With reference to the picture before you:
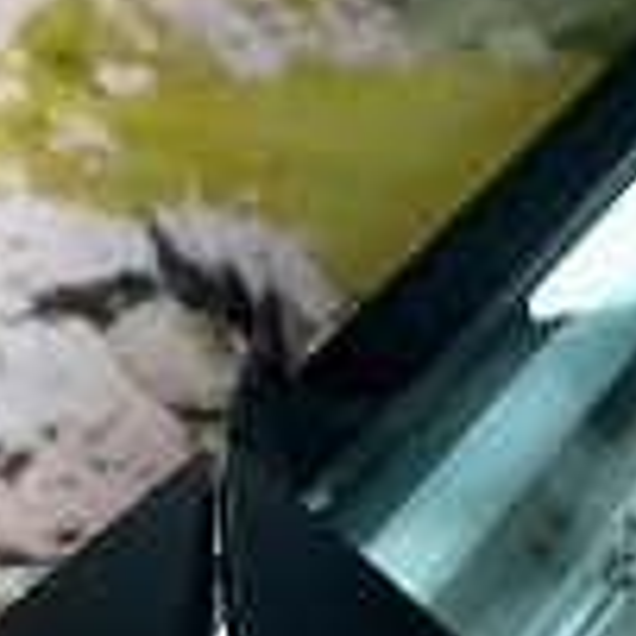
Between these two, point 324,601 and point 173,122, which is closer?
point 324,601

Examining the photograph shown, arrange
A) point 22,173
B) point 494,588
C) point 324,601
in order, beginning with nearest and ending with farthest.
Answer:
point 324,601 → point 22,173 → point 494,588

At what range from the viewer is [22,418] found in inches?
18.33

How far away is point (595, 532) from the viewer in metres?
0.682

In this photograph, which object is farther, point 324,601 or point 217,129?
point 217,129

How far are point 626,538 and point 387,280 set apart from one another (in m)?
0.179

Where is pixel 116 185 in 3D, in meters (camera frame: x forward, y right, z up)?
(0.492, -0.066, 0.043)

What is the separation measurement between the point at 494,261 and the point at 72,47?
0.754 ft

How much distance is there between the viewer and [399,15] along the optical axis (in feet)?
1.933

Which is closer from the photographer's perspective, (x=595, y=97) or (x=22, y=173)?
(x=22, y=173)

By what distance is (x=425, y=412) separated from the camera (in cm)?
60.6

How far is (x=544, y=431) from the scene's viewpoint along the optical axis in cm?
64.8

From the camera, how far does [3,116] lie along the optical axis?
1.508 ft

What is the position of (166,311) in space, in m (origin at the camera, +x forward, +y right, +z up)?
(0.509, -0.051, 0.002)

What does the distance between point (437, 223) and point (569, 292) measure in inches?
3.43

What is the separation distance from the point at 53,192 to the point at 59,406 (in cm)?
6.8

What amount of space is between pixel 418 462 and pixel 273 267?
0.346 feet

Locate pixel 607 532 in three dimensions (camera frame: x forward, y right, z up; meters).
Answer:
(0.682, 0.127, -0.095)

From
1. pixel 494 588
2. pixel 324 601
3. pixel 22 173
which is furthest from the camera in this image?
pixel 494 588

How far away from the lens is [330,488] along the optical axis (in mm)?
572

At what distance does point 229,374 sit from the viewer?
53.2cm

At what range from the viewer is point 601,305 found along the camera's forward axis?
68.0cm

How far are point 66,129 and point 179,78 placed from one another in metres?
0.052
